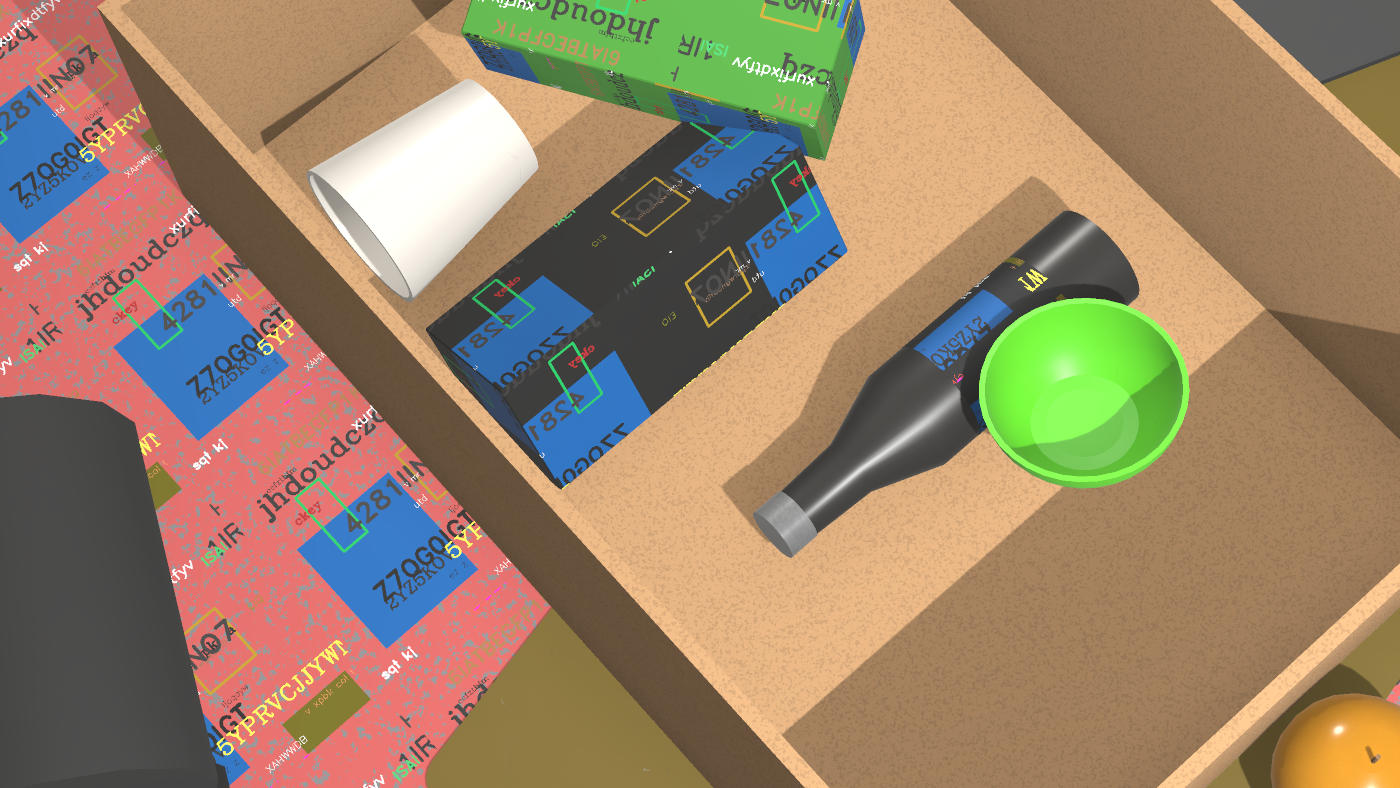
The bottle is at a depth of one hundred thirty-eight centimetres.
In camera coordinates, the bowl has a depth of one hundred thirty-nine centimetres.
To fit around the bowl, the fingers should spread ten centimetres.
